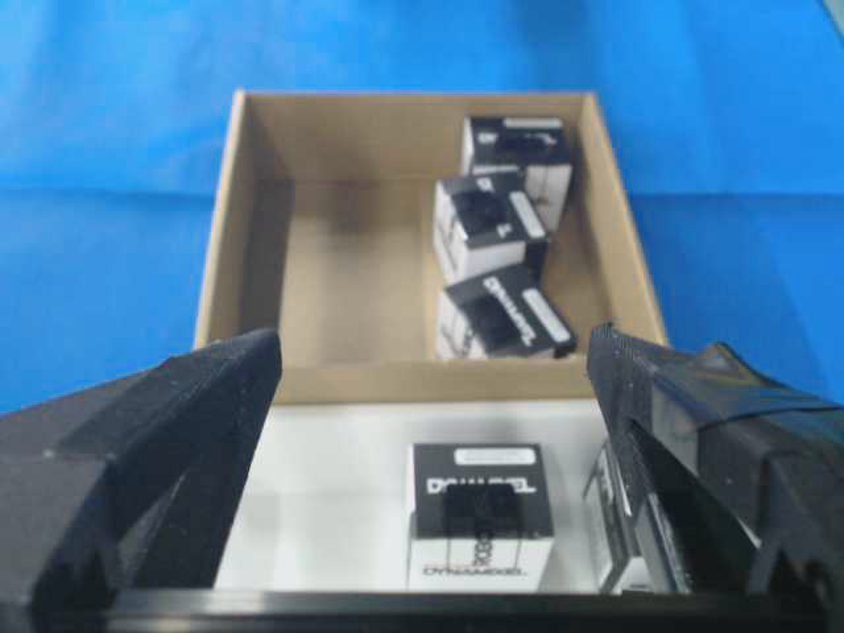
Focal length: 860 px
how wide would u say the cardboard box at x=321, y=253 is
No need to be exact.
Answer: 22 centimeters.
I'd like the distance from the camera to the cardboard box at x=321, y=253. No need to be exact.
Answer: 52 centimeters.
